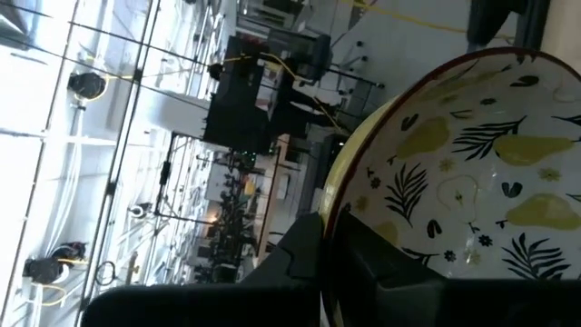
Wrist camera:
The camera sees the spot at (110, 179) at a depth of 138.2 inches.
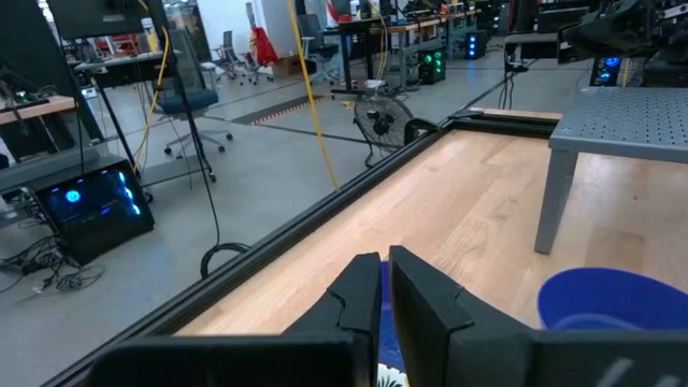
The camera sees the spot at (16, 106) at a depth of 75.3 inches.
